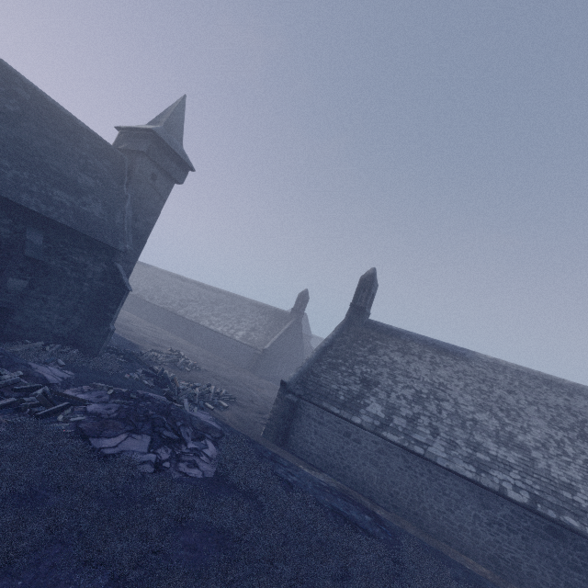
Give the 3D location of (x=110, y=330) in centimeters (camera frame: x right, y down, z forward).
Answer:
(-1113, 220, 1786)

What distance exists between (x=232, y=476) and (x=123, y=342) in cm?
2033

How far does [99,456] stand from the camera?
8828 mm

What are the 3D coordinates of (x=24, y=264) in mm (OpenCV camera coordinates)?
(-12661, -1402, 13805)

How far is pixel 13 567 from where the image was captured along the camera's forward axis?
204 inches

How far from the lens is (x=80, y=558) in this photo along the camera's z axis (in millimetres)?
5801

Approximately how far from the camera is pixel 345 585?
25.6 ft

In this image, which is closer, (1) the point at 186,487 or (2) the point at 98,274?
(1) the point at 186,487

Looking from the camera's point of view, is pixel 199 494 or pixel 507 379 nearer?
pixel 199 494

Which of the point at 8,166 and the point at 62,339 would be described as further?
the point at 62,339

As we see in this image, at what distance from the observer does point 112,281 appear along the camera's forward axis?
18.0 meters

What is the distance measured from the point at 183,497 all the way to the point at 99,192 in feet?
58.8

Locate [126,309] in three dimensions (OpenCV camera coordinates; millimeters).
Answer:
(-27821, 2515, 48781)

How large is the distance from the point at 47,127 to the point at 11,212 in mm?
5794

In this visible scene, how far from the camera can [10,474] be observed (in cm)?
707

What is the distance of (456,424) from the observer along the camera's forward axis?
1466 centimetres

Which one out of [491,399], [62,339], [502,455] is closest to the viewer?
[502,455]

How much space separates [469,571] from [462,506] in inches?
83.0

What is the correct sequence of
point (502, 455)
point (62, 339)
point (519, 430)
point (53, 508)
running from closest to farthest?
point (53, 508), point (502, 455), point (519, 430), point (62, 339)

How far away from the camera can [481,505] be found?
12.2 metres

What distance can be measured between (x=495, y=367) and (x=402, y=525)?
11.1 metres

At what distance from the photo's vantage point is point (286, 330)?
131ft

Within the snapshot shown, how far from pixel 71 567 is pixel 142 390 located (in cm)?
1172
